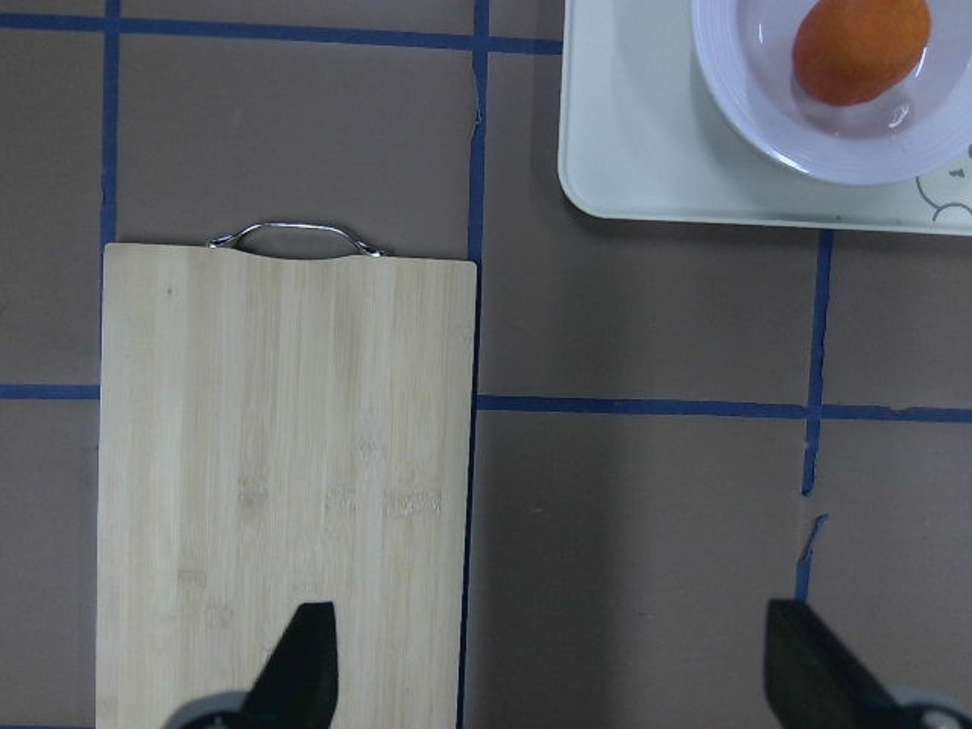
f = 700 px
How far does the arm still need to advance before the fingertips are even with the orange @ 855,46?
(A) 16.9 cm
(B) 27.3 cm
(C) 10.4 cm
B
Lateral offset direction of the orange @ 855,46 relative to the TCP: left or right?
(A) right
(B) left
A
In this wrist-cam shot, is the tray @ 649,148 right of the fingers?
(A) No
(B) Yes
B
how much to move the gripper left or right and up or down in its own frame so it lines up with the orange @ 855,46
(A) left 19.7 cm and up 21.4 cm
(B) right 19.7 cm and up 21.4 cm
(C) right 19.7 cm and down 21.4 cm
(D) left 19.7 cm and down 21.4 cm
B
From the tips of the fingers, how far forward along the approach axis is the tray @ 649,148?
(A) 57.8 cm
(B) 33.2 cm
B
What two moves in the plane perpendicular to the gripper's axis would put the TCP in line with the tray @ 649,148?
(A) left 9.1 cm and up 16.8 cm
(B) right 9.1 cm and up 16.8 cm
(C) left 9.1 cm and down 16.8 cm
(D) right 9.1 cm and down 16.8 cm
B
